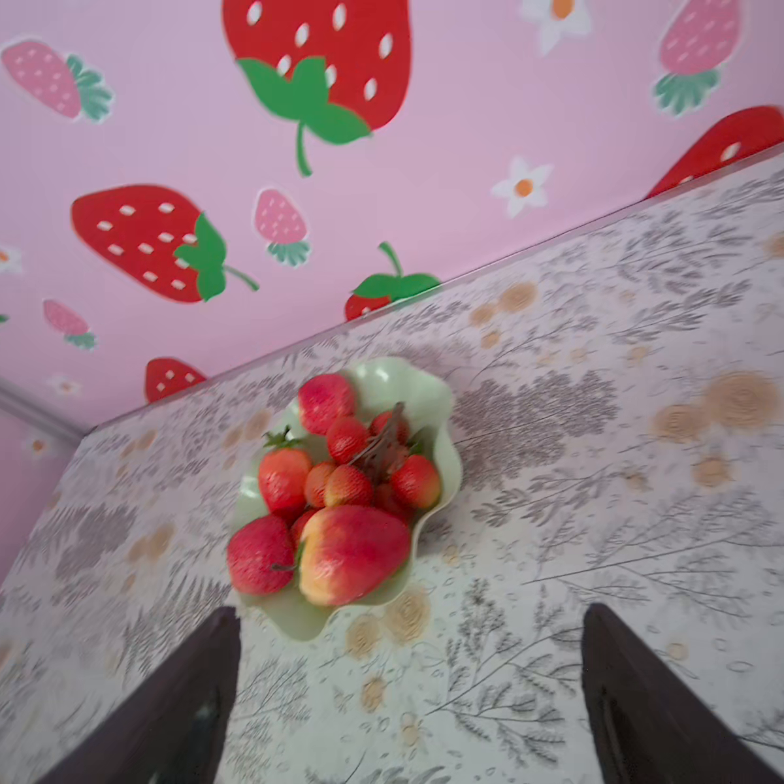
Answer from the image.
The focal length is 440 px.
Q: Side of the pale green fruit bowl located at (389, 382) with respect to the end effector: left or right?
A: left
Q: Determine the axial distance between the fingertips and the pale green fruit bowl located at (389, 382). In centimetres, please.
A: 31.7
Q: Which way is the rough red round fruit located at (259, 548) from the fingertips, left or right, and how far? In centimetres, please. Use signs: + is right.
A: -11.1
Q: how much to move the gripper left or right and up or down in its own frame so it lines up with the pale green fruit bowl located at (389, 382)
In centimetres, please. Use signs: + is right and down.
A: (-1.7, 10.5)
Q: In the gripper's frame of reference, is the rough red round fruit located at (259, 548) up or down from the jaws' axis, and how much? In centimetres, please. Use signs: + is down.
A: 16.5
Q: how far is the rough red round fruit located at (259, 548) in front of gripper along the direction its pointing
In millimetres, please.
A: 181
